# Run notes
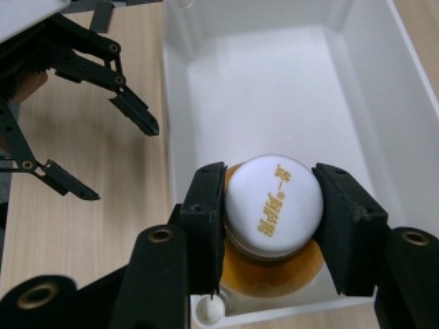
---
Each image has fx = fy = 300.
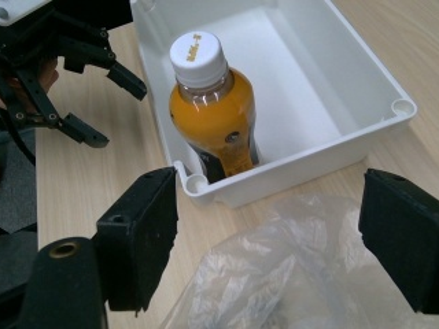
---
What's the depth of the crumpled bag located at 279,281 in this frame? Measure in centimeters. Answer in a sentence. I'd estimate 20 cm.
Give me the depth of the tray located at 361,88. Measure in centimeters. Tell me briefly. About 28 cm.
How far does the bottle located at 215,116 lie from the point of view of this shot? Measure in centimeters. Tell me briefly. Somewhere near 19 cm.
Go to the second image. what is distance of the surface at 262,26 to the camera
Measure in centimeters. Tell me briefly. Roughly 41 cm from the viewpoint.
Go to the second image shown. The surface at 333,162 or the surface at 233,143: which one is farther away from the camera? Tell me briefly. The surface at 333,162, I'd say.
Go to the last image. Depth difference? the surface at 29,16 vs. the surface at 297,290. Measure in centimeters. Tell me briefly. Close to 6 cm.
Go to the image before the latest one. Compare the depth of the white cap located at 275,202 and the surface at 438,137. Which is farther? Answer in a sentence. The surface at 438,137 is more distant.
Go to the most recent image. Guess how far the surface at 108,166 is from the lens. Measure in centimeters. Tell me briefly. Estimated at 35 cm.
